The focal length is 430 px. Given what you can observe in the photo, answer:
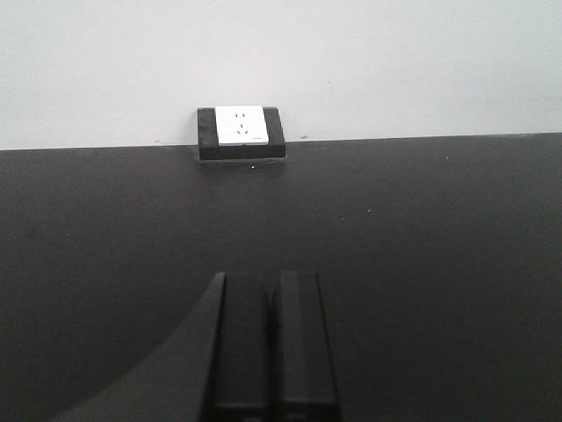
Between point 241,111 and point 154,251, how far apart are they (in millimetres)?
376

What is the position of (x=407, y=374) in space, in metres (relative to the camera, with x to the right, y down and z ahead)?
(0.103, 0.137, 0.331)

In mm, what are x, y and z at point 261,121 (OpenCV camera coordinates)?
(-17, -127, 773)

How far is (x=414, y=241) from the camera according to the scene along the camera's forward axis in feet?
1.675

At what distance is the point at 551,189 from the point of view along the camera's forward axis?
656 millimetres

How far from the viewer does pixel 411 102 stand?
854mm

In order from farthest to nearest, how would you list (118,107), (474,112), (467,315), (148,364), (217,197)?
(474,112) → (118,107) → (217,197) → (467,315) → (148,364)

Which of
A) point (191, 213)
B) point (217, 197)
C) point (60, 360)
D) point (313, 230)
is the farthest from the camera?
point (217, 197)

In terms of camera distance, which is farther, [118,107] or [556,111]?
[556,111]

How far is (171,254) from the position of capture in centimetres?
47.4

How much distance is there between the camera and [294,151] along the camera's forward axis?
79.1 centimetres

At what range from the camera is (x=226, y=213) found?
56.7 centimetres

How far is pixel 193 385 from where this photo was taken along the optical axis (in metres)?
0.073

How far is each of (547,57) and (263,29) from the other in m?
0.568

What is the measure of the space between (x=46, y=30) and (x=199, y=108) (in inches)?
10.52

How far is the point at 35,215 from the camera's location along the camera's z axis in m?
0.552

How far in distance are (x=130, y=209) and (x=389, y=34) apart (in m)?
0.550

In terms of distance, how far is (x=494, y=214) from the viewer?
22.75 inches

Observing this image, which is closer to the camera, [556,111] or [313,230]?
[313,230]

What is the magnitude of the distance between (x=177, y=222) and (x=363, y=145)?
1.422ft

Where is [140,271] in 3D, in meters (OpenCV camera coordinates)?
(-0.133, 0.080, 0.444)

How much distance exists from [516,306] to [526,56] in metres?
0.639
